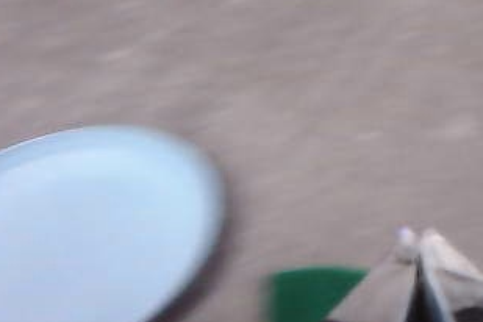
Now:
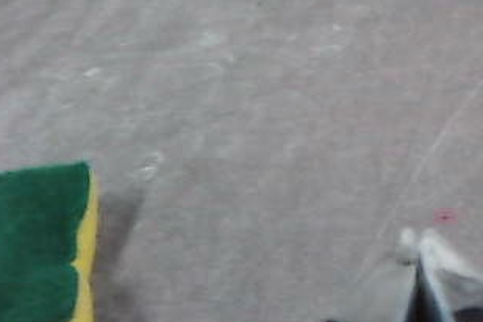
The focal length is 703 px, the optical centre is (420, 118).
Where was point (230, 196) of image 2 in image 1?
hidden
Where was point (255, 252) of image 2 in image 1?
out of view
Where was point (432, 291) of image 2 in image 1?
on the gripper
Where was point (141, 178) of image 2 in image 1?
hidden
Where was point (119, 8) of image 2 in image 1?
[392, 62]
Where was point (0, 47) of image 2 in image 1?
[299, 79]
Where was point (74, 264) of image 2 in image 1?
out of view
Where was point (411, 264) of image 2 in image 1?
on the gripper
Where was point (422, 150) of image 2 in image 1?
out of view
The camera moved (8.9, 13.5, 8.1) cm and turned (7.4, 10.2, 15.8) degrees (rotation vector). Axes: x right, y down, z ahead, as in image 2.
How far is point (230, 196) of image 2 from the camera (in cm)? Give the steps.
Same point in image 1: hidden, so can't triangulate
Depth ≈ 33.7 cm
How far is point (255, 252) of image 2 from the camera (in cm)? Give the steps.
Same point in image 1: out of view, so can't triangulate
Depth ≈ 30.4 cm
